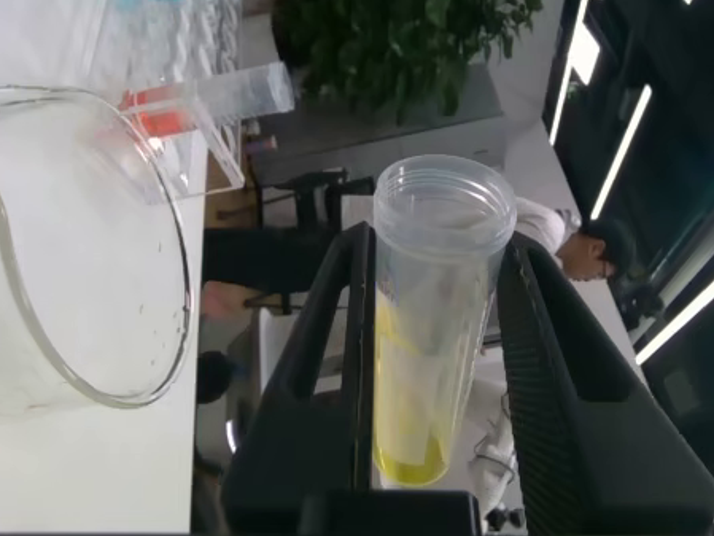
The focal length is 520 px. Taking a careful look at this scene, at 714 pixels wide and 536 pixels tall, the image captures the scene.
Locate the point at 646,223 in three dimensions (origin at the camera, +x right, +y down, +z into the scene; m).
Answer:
(2.602, -0.400, 4.436)

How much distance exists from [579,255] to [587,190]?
3.731 meters

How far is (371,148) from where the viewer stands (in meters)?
3.416

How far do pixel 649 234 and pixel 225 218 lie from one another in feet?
12.120

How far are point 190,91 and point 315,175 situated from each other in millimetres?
2342

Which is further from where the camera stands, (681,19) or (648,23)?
(648,23)

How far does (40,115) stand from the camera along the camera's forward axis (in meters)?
0.118

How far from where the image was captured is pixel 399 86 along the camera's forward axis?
2.948 meters

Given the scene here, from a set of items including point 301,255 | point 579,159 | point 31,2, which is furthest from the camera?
point 579,159

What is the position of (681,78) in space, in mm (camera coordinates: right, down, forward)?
(2562, -1495, 3862)

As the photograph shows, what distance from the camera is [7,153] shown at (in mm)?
109

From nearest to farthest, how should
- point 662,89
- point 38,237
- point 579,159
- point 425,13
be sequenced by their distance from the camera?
point 38,237
point 425,13
point 662,89
point 579,159

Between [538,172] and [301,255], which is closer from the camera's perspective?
[301,255]

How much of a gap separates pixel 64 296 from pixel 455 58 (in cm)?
322.5

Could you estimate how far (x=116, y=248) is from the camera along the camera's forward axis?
0.152 meters

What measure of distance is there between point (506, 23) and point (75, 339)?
3410 millimetres

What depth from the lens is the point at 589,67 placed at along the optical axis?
4865mm

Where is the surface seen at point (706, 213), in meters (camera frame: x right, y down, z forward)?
(2.624, -0.405, 3.657)

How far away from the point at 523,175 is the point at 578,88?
6.184 feet

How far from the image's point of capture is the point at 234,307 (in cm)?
264.8

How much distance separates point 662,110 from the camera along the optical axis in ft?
13.631

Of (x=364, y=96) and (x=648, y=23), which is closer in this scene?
(x=364, y=96)

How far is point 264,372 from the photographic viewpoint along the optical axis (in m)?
1.966
